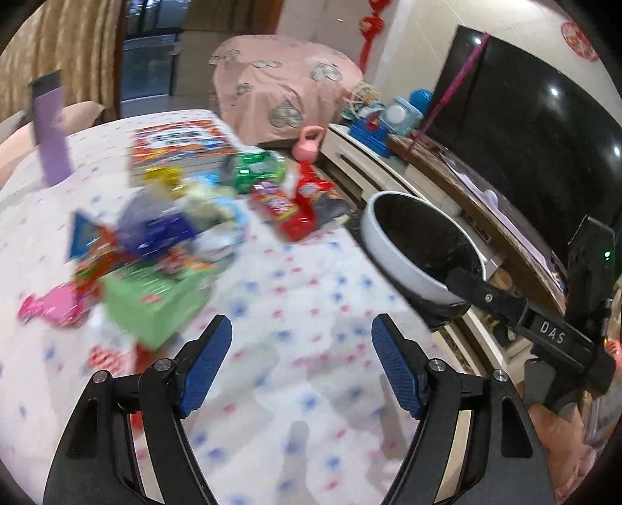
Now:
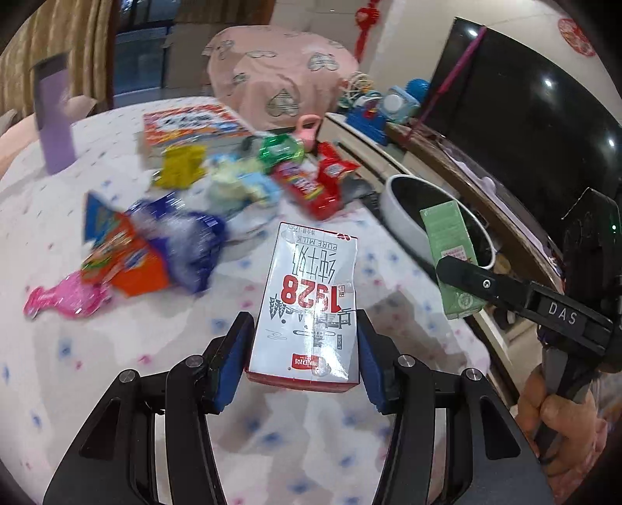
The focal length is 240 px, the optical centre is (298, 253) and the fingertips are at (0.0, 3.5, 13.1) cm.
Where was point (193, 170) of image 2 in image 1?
[171, 190]
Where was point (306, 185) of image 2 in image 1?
[280, 205]
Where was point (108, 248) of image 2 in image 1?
[94, 259]
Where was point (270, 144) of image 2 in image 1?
[250, 162]
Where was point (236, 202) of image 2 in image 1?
[205, 223]
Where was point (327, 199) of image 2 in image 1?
[301, 220]
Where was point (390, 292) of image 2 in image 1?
[359, 319]
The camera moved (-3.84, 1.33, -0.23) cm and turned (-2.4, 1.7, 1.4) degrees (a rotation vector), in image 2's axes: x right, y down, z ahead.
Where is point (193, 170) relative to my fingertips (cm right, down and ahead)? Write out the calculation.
In image 1: (171, 190)
Lens distortion: too large to triangulate
Estimated depth ≈ 23.2 cm
Right of the camera ≈ -11.5 cm
Down from the camera ≈ -9.1 cm
Offset = (right, down, depth) - fingertips = (-11.5, -9.1, 23.2) - (0.0, 3.5, 13.1) = (-11.5, -12.6, 10.1) cm
Between the fingers? no
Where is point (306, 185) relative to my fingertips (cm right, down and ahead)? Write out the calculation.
In image 1: (280, 205)
Lens distortion: small
Without the rotation = (280, 205) rotated by (2.4, -1.7, -1.4) degrees = (271, 195)
Parallax in x = 271 - 306 = -35 px
Pixels from centre = 271 - 298 = -27 px
Depth = (focal length * move right - pixels from centre * move ahead) / parallax = (240 * (-3.84) - (-27) * (-0.23)) / (-35) = (-921.6 - 6.21) / (-35) = -927.81 / (-35) = 26.5 cm
Right of the camera ≈ 0.8 cm
Down from the camera ≈ -7.8 cm
Offset = (right, down, depth) - fingertips = (0.8, -7.8, 26.5) - (0.0, 3.5, 13.1) = (0.8, -11.3, 13.4) cm
Between the fingers? no
